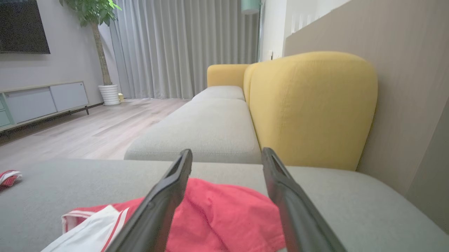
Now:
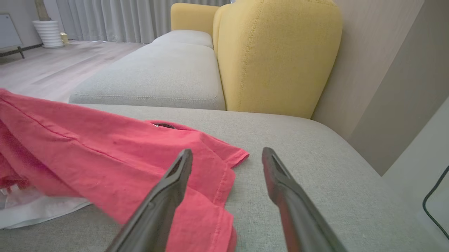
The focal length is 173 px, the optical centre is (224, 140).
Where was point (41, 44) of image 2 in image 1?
[102, 102]
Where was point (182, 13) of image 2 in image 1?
[217, 72]
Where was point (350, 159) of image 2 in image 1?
[415, 223]
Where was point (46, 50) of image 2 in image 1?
[106, 107]
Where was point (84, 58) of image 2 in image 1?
[135, 113]
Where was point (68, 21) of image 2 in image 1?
[125, 84]
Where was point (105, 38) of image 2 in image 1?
[152, 96]
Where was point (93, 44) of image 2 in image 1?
[143, 101]
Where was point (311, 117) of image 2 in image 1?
[357, 167]
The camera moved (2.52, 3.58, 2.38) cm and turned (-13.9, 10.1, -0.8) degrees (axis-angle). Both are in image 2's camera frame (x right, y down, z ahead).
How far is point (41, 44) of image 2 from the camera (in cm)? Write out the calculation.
Match in image 1: (102, 102)
Lens distortion: too large to triangulate
Depth by eye ≈ 252.9 cm
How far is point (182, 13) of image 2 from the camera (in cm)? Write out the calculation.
Match in image 1: (217, 72)
Lens distortion: small
Without the rotation = (217, 72) rotated by (13.9, -10.1, 0.8) degrees = (184, 14)
Parallax in x = 184 - 182 = 2 px, too small to triangulate
Depth by eye ≈ 235.4 cm
